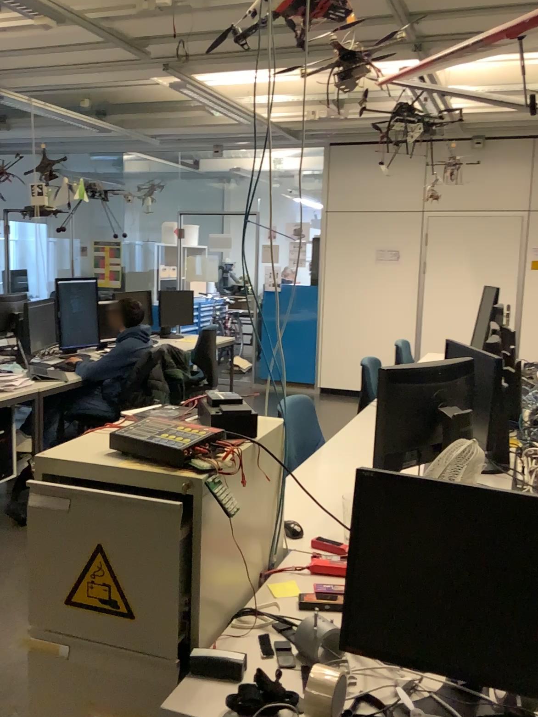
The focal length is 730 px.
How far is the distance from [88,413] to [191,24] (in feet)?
7.67

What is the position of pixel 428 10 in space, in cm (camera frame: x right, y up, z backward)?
(80, 174, -363)

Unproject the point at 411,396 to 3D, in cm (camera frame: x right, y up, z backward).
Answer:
(47, -12, -242)

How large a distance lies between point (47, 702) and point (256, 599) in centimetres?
53

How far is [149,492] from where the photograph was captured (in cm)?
152

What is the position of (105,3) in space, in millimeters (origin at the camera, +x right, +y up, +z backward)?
(-890, 1930, -3904)

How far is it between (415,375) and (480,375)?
0.27 m

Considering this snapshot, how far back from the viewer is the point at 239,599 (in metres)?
1.79

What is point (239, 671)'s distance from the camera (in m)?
1.44

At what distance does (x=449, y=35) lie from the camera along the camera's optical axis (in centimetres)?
367

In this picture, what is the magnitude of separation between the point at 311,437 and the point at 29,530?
5.94 feet

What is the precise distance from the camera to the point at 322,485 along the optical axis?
2.63m

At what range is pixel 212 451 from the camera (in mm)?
1667

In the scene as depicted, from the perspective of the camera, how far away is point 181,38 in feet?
13.5

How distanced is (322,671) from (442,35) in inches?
129

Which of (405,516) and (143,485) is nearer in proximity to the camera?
(405,516)

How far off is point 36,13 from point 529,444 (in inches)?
132

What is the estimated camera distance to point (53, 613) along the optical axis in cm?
161

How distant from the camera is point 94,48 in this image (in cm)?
444
